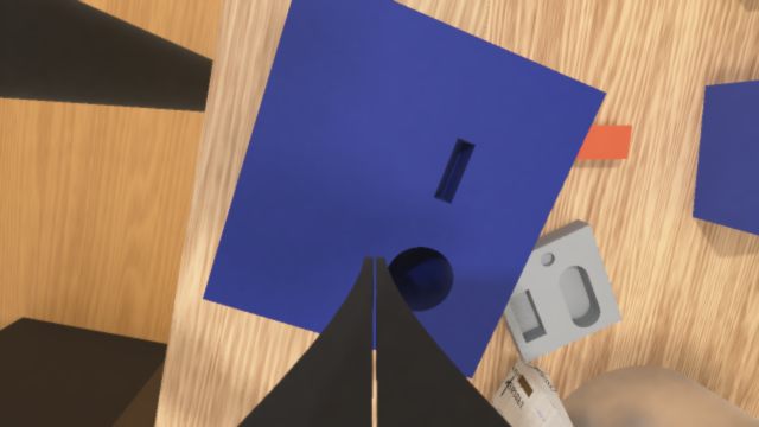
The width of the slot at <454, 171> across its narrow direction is 9 mm.
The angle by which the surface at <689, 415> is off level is 83°.
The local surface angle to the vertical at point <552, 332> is 89°.
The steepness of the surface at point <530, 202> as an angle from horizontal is 0°.
